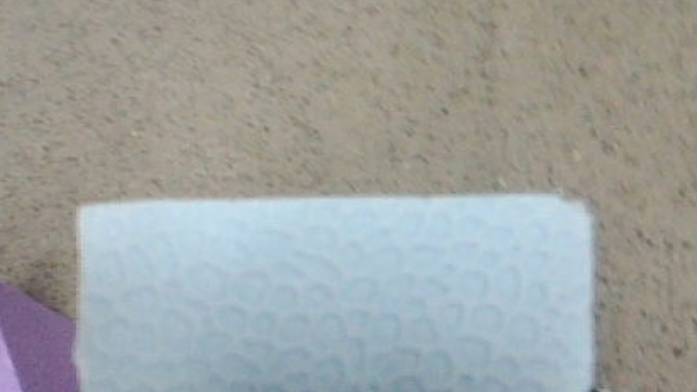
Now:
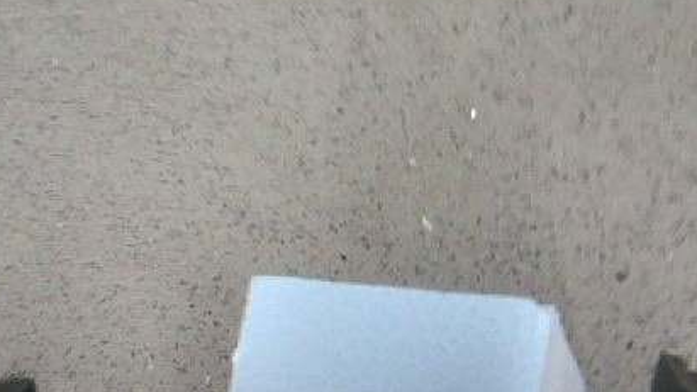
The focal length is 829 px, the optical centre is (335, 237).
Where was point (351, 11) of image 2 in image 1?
[485, 21]
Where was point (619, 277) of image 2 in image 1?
[675, 351]
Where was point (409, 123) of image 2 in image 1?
[511, 146]
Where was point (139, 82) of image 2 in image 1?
[254, 22]
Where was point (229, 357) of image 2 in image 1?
hidden
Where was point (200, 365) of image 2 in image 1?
hidden
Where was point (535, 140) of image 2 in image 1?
[632, 201]
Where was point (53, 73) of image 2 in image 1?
out of view
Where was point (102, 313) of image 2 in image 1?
hidden
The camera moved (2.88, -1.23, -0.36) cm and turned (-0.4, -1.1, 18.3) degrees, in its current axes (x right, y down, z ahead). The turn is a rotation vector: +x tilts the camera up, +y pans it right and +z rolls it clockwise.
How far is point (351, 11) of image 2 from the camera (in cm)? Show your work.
Same point in image 1: (485, 21)
Lens distortion: small
With the camera's turn undone = (485, 21) rotated by (0.4, 1.1, -18.3) degrees = (425, -25)
Parallax in x = 425 - 351 = 74 px
Pixels from centre = 425 - 335 = 90 px
Depth = (focal length * move right - pixels from centre * move ahead) / parallax = (829 * 2.88 - 90 * (-0.36)) / 74 = (2387.52 - (-32.4)) / 74 = 2419.92 / 74 = 32.7 cm
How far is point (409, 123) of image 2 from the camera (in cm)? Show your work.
Same point in image 1: (511, 146)
Lens distortion: small
With the camera's turn undone = (511, 146) rotated by (0.4, 1.1, -18.3) degrees = (489, 86)
Parallax in x = 489 - 409 = 80 px
Pixels from centre = 489 - 335 = 154 px
Depth = (focal length * move right - pixels from centre * move ahead) / parallax = (829 * 2.88 - 154 * (-0.36)) / 80 = (2387.52 - (-55.44)) / 80 = 2442.96 / 80 = 30.5 cm
